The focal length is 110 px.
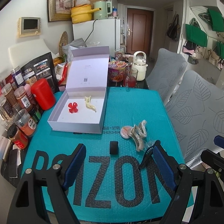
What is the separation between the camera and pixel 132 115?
0.449 m

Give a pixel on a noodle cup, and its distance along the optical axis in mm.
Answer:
(116, 72), 614 mm

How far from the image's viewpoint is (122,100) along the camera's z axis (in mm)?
521

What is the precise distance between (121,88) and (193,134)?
449 mm

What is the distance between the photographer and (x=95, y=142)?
0.366 m

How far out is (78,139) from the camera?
37.7cm

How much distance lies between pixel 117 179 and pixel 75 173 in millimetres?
246

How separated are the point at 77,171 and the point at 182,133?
1.712 feet

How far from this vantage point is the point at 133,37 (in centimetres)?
312.0

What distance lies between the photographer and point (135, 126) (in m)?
0.339

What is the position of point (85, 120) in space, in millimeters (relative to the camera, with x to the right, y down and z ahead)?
(-112, 36, 439)

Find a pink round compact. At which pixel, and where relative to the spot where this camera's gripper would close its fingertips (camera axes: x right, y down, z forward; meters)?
(125, 132), offset (0.041, 0.034, 0.252)

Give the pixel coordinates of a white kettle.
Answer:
(140,66)

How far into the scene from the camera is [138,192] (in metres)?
0.235

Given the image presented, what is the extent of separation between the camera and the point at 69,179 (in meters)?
0.067

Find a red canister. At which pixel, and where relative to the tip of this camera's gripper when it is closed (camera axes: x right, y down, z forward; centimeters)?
[43, 94], offset (-35.1, -13.3, 31.9)

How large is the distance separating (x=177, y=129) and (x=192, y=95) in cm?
20.1

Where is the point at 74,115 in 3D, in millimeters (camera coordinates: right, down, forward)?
(-169, 16, 460)

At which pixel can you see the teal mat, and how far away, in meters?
[119,189], 0.246 meters

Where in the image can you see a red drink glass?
(130, 81)

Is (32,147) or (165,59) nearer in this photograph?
(32,147)

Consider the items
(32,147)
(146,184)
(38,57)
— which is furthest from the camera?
(38,57)

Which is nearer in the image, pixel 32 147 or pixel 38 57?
pixel 32 147
